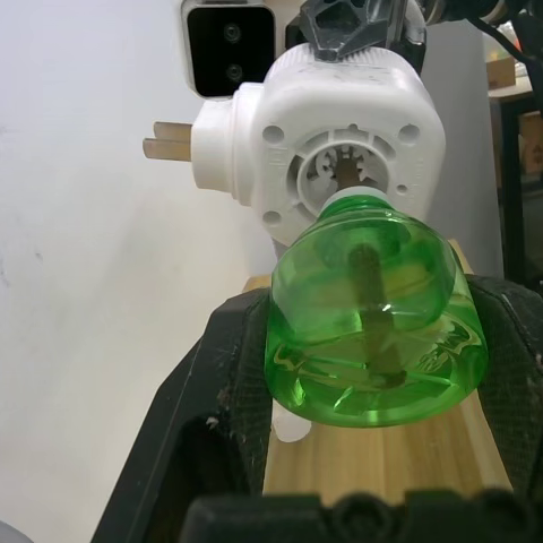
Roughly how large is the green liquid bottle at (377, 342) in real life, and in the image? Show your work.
Physical span ≈ 4.8 cm
Endpoints: (370, 427), (389, 206)
Span in pixels = √((389 - 370)² + (427 - 206)²) = 222 px
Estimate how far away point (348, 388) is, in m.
0.089
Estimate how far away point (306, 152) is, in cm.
12.0
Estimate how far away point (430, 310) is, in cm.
8.2
